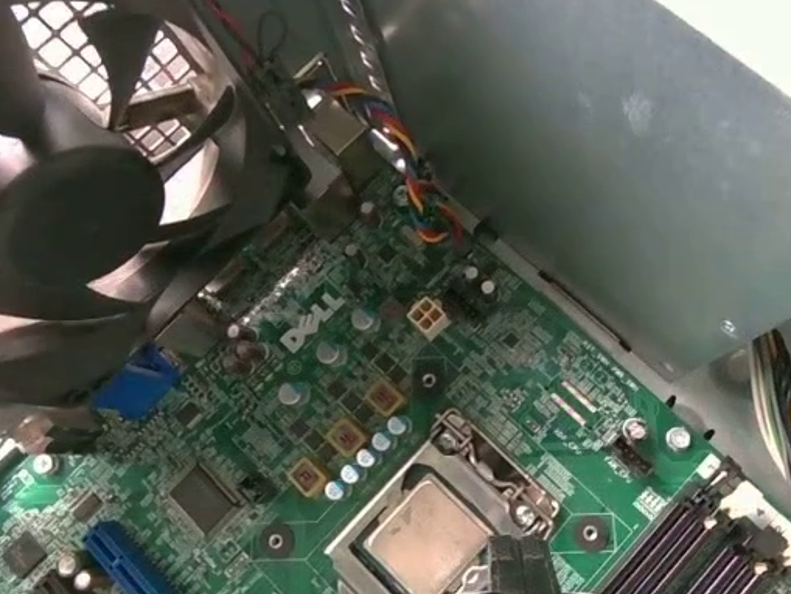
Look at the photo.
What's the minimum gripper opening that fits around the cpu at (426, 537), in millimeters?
around 32 mm

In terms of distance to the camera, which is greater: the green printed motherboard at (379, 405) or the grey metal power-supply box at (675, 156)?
the green printed motherboard

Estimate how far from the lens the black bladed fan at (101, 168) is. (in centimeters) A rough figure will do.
around 12 cm

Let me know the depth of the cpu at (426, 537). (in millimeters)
around 201 mm

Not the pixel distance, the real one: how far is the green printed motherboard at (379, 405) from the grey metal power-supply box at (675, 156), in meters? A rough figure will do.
around 0.13 m

